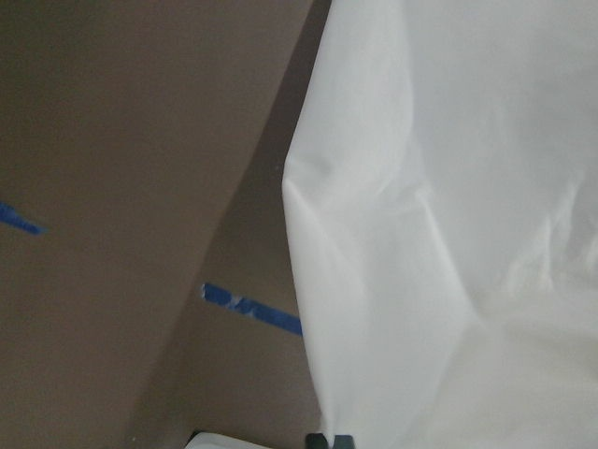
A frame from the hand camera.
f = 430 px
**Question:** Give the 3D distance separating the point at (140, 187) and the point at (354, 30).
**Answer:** Roughly 0.174 meters

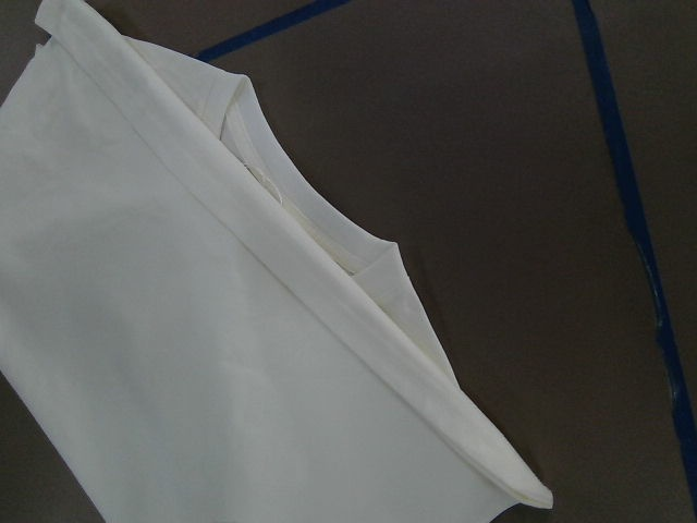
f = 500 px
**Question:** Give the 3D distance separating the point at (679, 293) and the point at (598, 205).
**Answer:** Roughly 0.063 meters

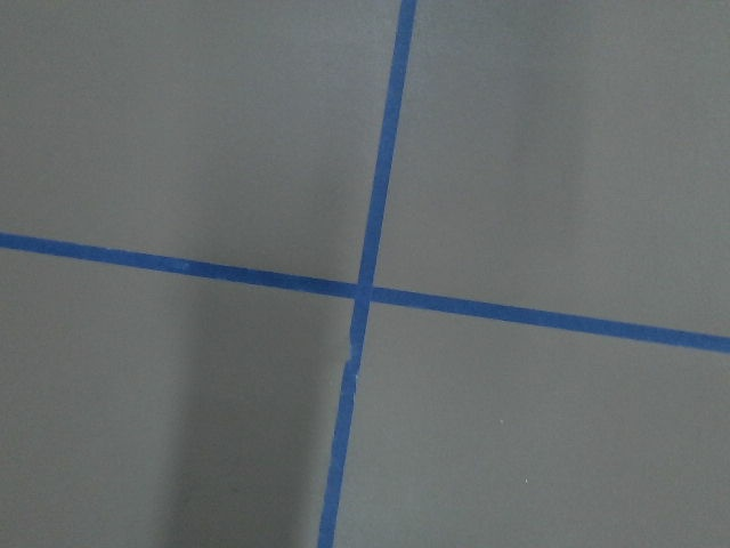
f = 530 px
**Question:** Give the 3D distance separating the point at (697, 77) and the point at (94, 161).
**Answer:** Roughly 0.396 meters

